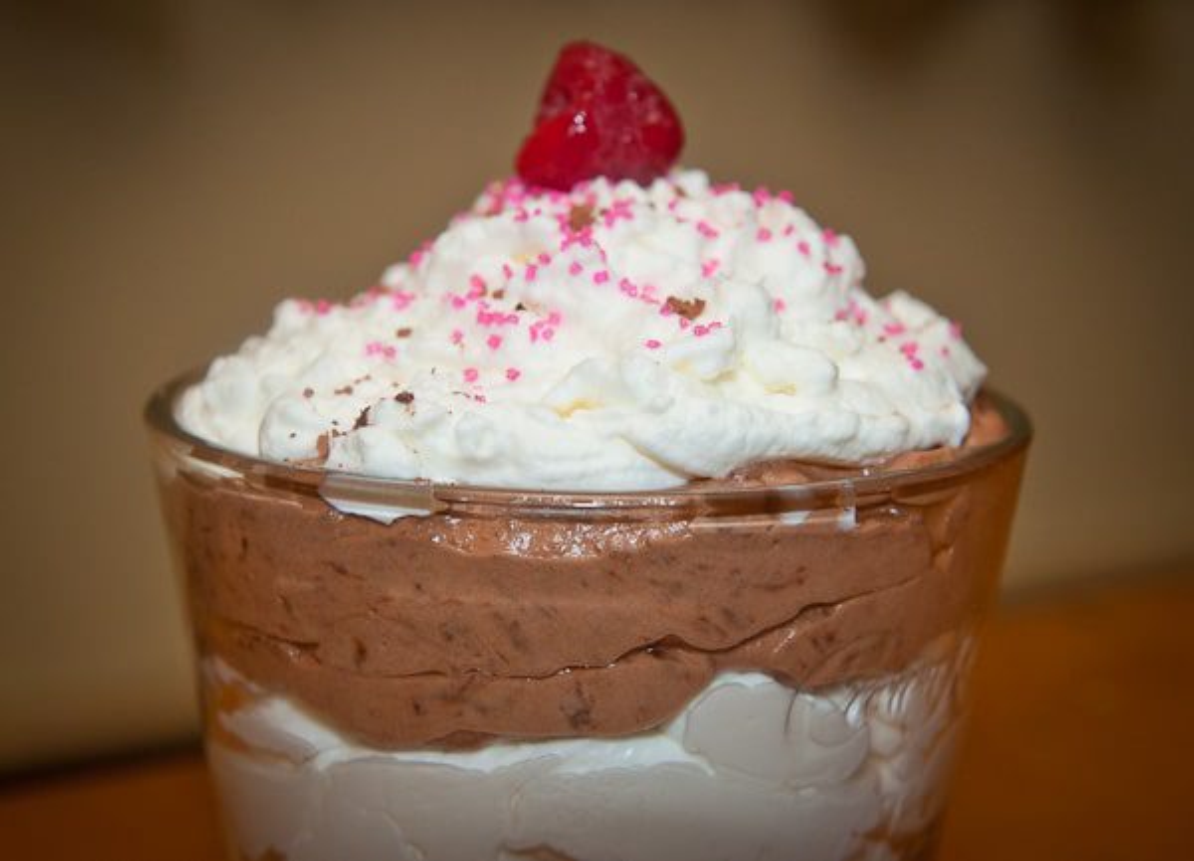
Looking through the camera, the cream swirl at pixel (601, 350) is about 228 millimeters away.
From where the picture was taken, point (854, 364) is about 234 millimeters away.
The distance between the lens and the red raspberry on top at pixel (599, 122) is 262 millimeters.
Between point (717, 553) and point (361, 170), the lens is nearest to point (717, 553).
In this image, the depth of the chocolate mousse layer at pixel (580, 599) is roughly 207 millimeters.
The z-distance from the camera to the glass rim at pixel (568, 498) is 205 millimeters.
Relative to the camera, point (148, 126) sits at a depth of 329 millimeters.
The distance of the chocolate mousse layer at pixel (580, 599) from the red raspberry on top at pixel (599, 122) is about 78 millimeters.
